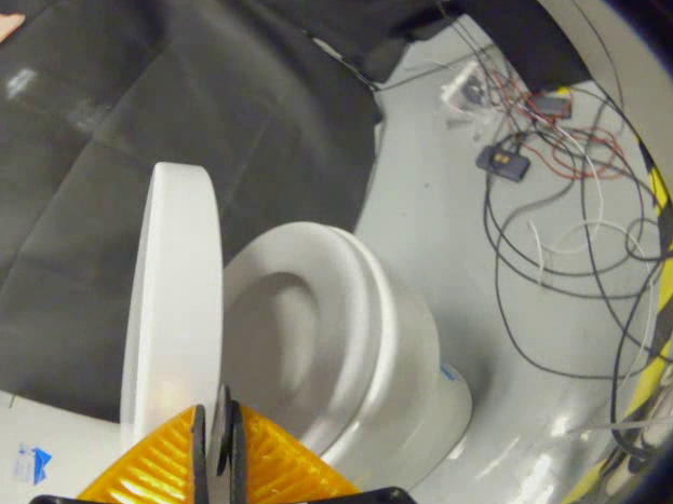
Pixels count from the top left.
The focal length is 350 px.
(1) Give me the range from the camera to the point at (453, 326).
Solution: 53.3cm
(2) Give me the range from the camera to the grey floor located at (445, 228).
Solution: 64.8cm
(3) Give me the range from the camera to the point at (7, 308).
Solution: 42.5cm
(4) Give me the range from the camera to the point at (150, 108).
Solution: 60.5cm
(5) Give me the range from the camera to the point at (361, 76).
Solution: 104.5cm
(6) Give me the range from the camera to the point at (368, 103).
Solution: 98.2cm
